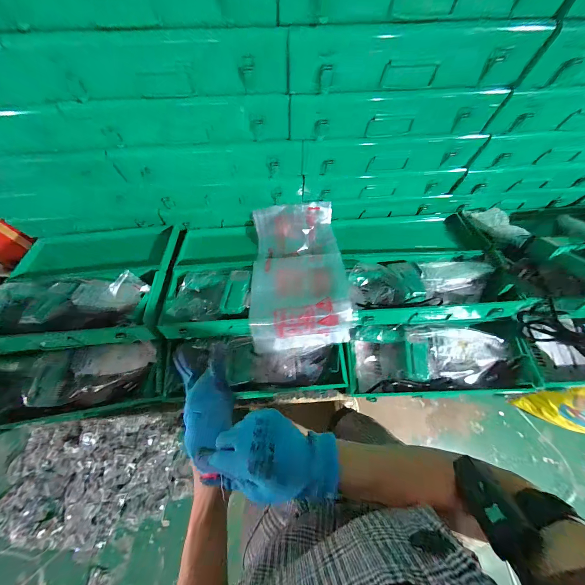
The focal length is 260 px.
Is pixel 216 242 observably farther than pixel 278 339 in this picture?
Yes

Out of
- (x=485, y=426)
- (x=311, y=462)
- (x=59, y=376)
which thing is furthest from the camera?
(x=485, y=426)

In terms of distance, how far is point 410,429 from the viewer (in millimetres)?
1159

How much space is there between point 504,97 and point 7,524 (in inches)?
77.33

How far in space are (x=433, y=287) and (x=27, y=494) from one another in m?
1.637

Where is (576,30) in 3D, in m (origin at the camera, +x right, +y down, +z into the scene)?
(0.380, -0.350, 0.349)

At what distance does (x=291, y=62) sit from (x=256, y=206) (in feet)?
0.974

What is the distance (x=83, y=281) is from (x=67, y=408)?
25.6 cm

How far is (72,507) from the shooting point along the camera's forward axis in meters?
1.003

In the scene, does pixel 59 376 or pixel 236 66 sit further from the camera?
pixel 59 376

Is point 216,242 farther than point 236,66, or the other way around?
point 216,242

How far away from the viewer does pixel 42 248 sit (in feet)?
2.189

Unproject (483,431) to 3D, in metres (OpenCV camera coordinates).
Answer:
(0.833, 0.609, 1.140)

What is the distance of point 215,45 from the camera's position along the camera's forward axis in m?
0.356

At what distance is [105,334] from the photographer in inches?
21.31

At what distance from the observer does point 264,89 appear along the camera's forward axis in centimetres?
40.4

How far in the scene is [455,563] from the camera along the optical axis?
0.555ft

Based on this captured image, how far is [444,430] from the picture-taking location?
1155 mm

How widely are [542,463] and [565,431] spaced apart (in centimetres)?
16.2

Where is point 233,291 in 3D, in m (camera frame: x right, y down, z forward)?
(-0.120, -0.002, 0.529)

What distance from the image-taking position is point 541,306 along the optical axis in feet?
1.722

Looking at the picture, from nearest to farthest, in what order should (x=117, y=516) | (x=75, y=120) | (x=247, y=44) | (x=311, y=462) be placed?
(x=311, y=462) → (x=247, y=44) → (x=75, y=120) → (x=117, y=516)

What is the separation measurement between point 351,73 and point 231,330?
1.525 ft
